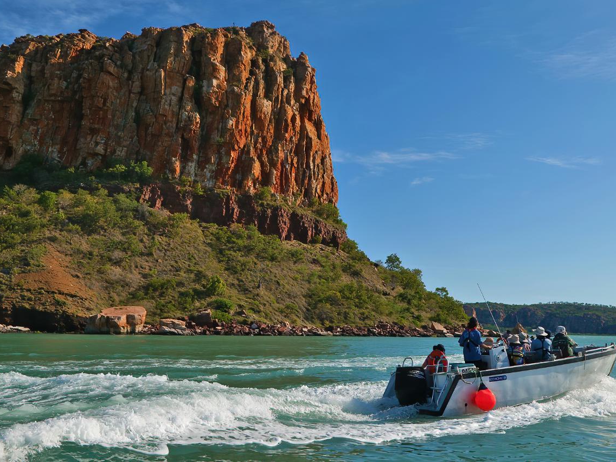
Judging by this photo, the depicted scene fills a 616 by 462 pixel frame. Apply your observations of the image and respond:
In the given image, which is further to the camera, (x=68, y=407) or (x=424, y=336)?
(x=424, y=336)

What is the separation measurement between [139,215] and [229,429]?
224ft

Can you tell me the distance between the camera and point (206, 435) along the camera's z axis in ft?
37.5

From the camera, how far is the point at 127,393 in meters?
15.3

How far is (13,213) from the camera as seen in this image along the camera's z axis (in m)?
66.1

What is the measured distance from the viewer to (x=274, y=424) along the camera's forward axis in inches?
502

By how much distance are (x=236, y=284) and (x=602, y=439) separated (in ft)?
197

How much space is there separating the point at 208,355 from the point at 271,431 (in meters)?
17.7

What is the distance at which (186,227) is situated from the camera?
78915mm

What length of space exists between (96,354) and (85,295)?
100.0 ft

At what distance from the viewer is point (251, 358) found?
93.8 feet

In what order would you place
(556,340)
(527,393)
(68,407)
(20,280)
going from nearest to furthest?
(68,407)
(527,393)
(556,340)
(20,280)

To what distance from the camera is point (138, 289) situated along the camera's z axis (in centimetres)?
6210

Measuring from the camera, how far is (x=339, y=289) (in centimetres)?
7904

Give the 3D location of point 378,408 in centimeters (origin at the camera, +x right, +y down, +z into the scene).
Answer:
(198, 501, 1516)

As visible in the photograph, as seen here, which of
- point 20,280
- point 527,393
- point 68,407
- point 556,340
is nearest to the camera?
point 68,407

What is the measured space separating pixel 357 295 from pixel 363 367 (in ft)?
175

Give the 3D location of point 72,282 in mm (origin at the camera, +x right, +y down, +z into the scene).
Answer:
(-25180, 5556, 56899)

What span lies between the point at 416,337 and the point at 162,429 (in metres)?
64.1

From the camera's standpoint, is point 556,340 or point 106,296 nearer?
point 556,340

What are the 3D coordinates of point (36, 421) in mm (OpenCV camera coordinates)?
(-5894, 4132, 11499)

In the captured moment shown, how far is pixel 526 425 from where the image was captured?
1400cm

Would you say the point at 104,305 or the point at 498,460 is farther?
the point at 104,305
